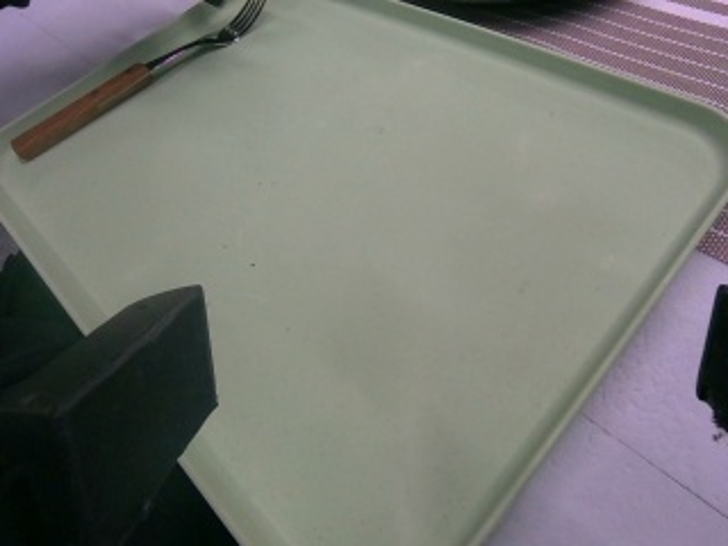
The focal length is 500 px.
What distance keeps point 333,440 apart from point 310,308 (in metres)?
0.061

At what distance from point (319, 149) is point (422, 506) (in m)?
0.193

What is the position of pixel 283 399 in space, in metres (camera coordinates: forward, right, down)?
(0.203, -0.032, 0.051)

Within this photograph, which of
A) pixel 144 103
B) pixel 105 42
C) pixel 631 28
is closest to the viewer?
pixel 631 28

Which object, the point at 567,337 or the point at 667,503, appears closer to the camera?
the point at 667,503

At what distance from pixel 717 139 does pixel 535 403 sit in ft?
0.506

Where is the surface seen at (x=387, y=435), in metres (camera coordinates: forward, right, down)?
(0.184, 0.009, 0.061)

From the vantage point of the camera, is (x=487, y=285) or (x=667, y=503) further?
(x=487, y=285)

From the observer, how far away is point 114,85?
1.141ft

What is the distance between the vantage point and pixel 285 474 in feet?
0.609

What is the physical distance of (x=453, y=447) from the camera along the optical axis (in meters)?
0.176

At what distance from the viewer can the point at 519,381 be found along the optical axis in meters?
0.183

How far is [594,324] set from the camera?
188mm

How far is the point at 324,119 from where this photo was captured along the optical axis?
0.294 meters

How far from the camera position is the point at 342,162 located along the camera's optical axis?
271 mm

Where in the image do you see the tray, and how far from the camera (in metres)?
(406,228), 0.236 metres

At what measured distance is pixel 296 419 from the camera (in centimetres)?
19.6

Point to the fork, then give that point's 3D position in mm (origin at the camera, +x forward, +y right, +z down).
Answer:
(117, 94), at (344, -163, -119)

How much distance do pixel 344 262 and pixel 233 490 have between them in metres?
0.104
